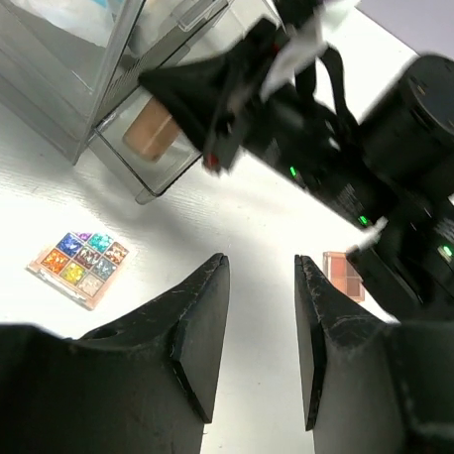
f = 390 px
Which side would I find the colourful glitter eyeshadow palette at column 82, row 265 on relative to my fingers, left or right? Answer in a sentence.
Answer: Pretty sure it's left.
Find the distance between the colourful glitter eyeshadow palette at column 82, row 265 and the camera. Answer in a sentence.
Answer: It's 0.37 meters away.
